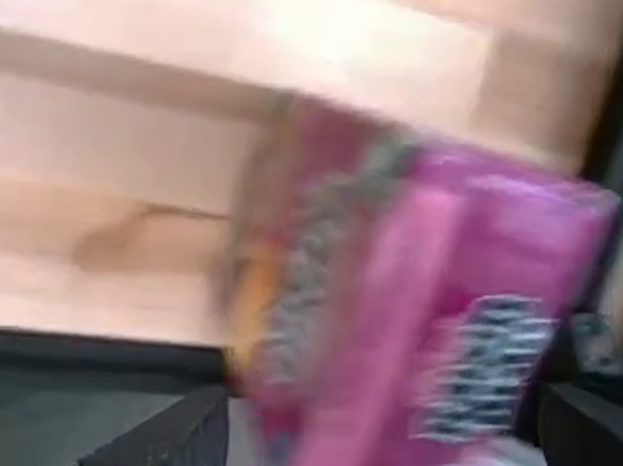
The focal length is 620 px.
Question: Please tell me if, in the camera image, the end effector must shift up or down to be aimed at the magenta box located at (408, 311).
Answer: It's up.

